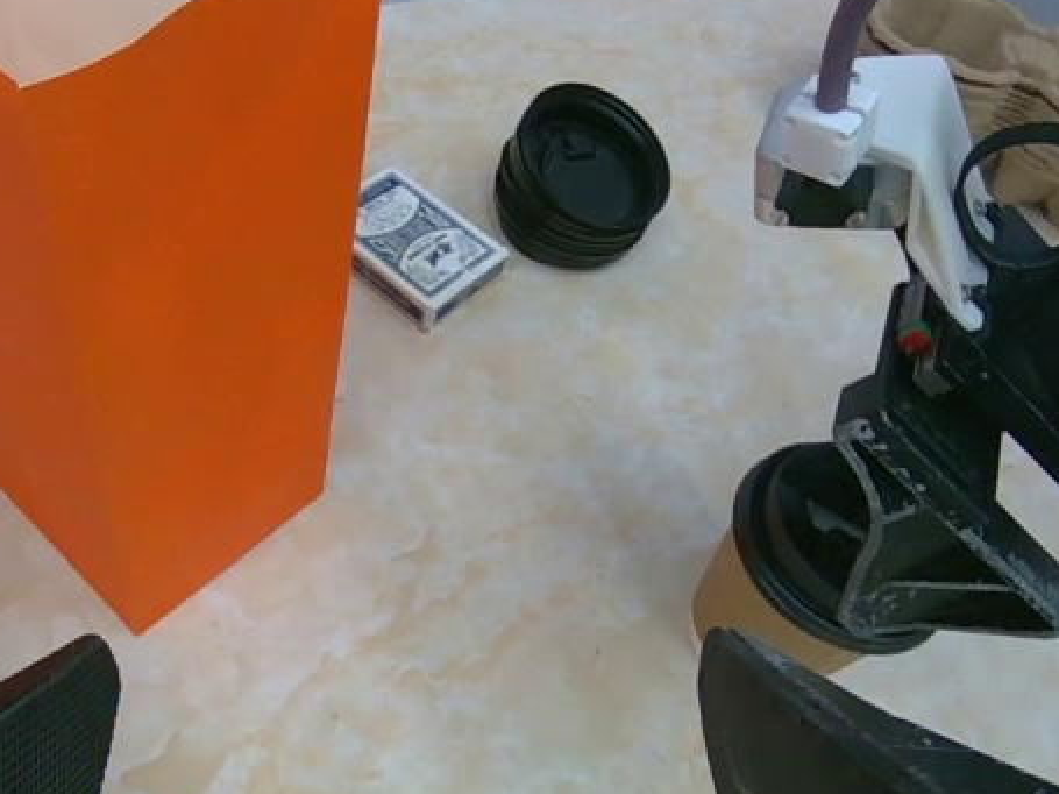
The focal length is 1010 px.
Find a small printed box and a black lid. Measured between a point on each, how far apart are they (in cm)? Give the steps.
Small printed box: at (429, 257), depth ≈ 53.8 cm
Black lid: at (585, 173), depth ≈ 55.7 cm
Difference across the image ≈ 10.1 cm
Depth difference = 55.7 − 53.8 = 1.9 cm
Total distance = √(difference across the image² + depth difference²) = √(10.1² + 1.9²) = 10.3 cm
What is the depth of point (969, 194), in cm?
27.2
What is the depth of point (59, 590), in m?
0.434
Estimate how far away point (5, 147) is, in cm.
22.0
